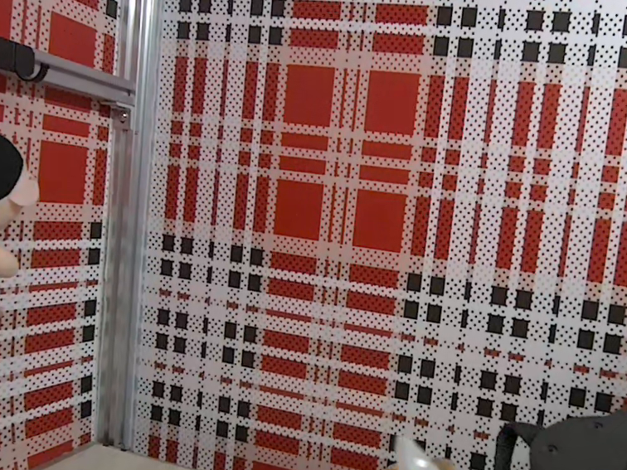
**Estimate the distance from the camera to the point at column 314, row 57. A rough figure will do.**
30 inches.

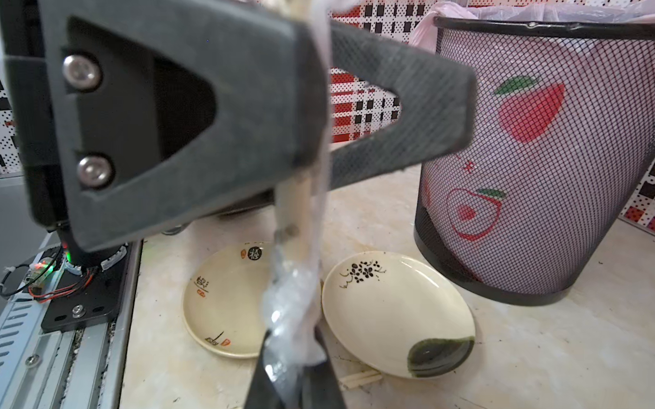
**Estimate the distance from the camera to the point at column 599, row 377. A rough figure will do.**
13 inches.

